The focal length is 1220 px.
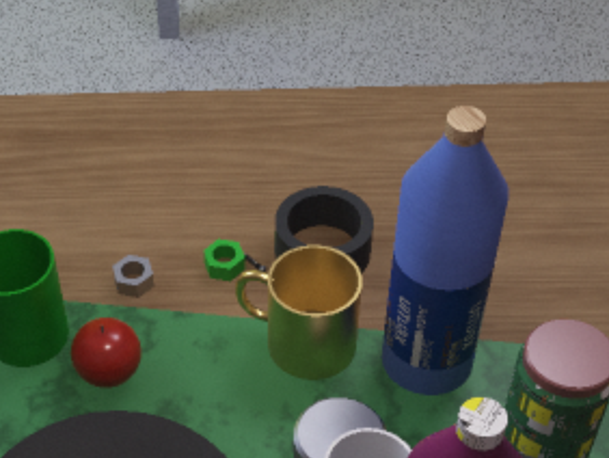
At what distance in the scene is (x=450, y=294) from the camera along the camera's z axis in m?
1.068

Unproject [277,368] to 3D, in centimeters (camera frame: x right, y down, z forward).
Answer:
(-2.6, 13.7, 119.3)

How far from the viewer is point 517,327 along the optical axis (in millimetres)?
1238

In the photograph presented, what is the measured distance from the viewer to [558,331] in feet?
3.457

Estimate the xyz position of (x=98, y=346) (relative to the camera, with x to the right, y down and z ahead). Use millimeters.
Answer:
(-193, 111, 1130)

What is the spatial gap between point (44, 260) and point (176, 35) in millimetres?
1543

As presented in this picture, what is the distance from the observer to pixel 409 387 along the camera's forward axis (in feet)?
3.858

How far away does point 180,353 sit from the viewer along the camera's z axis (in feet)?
3.946

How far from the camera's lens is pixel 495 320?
1.243 metres

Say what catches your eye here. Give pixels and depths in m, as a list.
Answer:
- nut (219, 253): 1.286 m
- mug (309, 290): 1.217 m

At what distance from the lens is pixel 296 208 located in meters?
1.291

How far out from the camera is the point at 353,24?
8.862 ft
